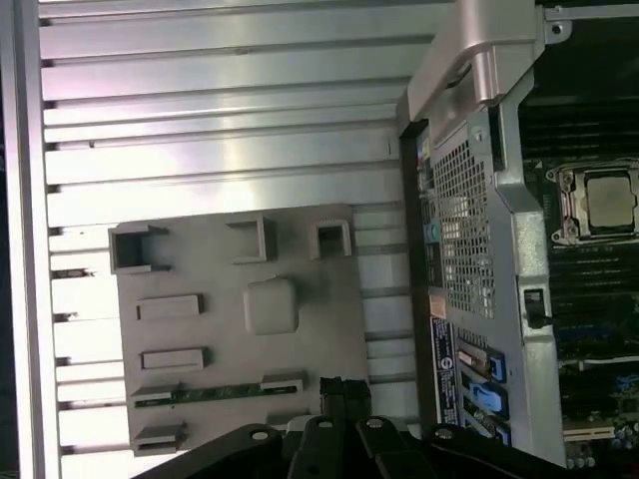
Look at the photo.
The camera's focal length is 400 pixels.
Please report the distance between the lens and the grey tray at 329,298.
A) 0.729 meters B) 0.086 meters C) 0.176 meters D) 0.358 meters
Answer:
D
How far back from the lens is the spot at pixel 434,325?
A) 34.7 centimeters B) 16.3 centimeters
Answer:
A
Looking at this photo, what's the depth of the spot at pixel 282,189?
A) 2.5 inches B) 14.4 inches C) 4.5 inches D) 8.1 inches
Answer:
B
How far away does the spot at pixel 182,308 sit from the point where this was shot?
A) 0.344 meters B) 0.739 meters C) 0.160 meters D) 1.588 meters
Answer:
A
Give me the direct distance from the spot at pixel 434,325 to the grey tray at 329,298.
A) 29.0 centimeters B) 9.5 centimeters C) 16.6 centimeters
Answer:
B
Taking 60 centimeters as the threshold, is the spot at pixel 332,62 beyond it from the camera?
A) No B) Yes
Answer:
A
